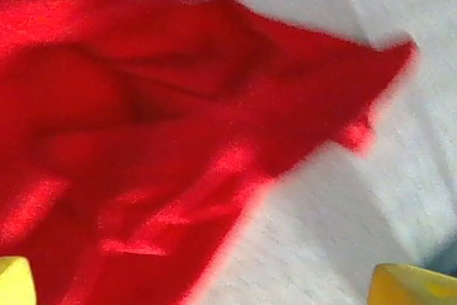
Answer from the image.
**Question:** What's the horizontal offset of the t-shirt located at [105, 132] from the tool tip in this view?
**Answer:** Left by 5.0 cm

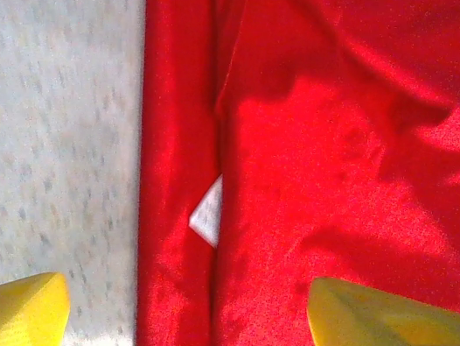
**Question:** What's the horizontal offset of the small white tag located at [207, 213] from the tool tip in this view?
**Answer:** Right by 1.1 cm

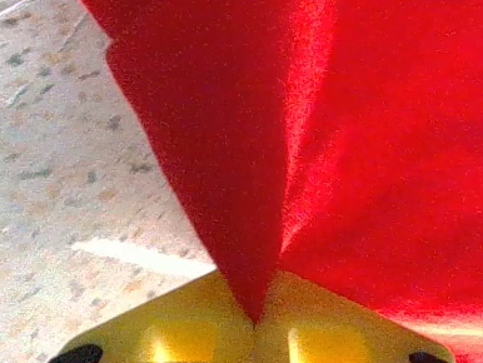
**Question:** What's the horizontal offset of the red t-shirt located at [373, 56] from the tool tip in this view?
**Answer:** Right by 3.1 cm

